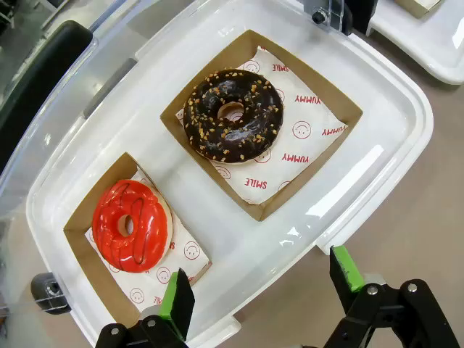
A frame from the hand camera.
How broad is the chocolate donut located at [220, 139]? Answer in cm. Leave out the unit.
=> 8.7
